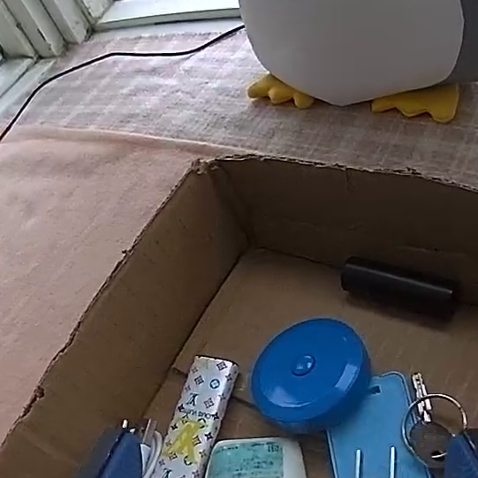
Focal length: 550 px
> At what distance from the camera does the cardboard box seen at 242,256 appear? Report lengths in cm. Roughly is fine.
29
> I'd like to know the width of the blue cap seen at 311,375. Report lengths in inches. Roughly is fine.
2
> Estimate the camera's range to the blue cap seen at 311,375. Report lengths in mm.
214
